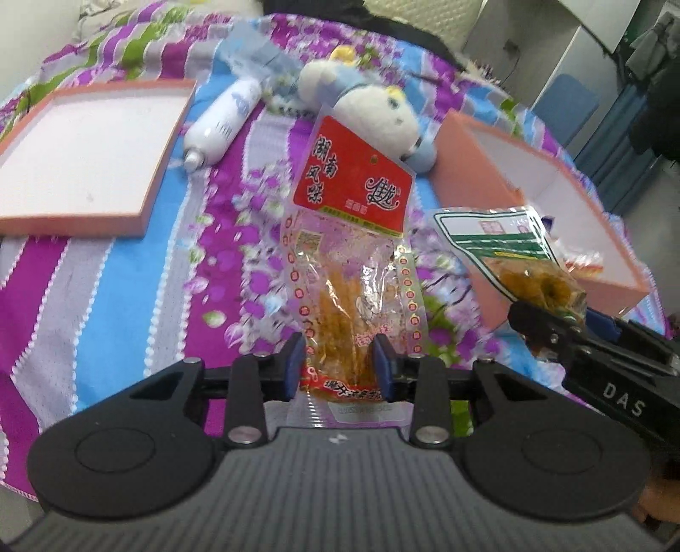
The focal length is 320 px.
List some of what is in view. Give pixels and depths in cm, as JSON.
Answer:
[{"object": "white bottle", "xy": [221, 123], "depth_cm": 35.2}, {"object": "red-topped snack packet", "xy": [347, 272], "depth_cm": 16.6}, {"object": "striped floral bedspread", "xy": [128, 297], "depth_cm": 22.7}, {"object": "pink box", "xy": [480, 170], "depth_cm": 36.7}, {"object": "white-and-blue plush toy", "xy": [374, 111], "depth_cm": 40.4}, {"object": "shallow pink lid", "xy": [85, 166], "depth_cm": 30.0}]

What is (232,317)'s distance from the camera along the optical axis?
0.252 metres

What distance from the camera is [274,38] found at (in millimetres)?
555

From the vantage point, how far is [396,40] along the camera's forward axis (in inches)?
25.61

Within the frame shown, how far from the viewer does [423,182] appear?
490 millimetres

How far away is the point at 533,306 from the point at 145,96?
2.043 feet

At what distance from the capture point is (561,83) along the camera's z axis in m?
1.315

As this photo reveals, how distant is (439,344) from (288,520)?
0.275m

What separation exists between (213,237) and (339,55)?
37.5 centimetres

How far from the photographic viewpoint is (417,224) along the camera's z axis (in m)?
0.402

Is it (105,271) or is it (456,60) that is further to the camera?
(456,60)

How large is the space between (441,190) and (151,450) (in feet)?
1.586

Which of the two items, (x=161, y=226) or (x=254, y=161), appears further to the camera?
(x=254, y=161)

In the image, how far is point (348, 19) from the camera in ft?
2.324

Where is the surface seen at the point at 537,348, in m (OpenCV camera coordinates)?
(0.109, 0.045, 0.146)

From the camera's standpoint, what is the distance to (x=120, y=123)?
0.370 meters

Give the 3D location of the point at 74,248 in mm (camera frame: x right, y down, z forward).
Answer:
(-263, -18, 234)
